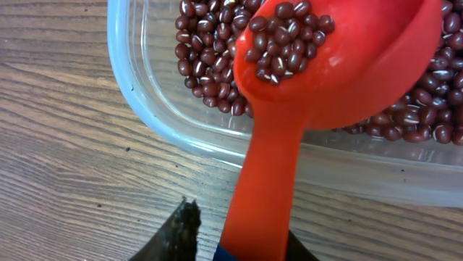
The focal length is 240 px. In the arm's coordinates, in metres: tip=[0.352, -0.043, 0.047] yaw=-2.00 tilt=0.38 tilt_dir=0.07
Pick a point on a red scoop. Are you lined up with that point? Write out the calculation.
Red scoop: at (261, 180)
Going straight down, the gripper lands at: (246, 176)
Offset right in the picture ≈ 0.014 m
Offset up in the picture ≈ 0.024 m
Picture right, in the arm's axes = (cos(yaw), sin(yaw)) = (cos(-2.00), sin(-2.00)) = (-0.416, -0.909)
Picture up, in the arm's axes = (-sin(yaw), cos(yaw)) = (0.909, -0.416)
Move = offset right × picture right + offset up × picture up = 0.014 × (-0.416, -0.909) + 0.024 × (0.909, -0.416) = (0.016, -0.023) m
Goal = tip + move = (0.352, -0.043) + (0.016, -0.023) = (0.368, -0.066) m
Distance to move = √(0.016² + (-0.023)²) = 0.028 m
Lined up (within 0.02 m)? 0.028 ≥ 0.02, so no
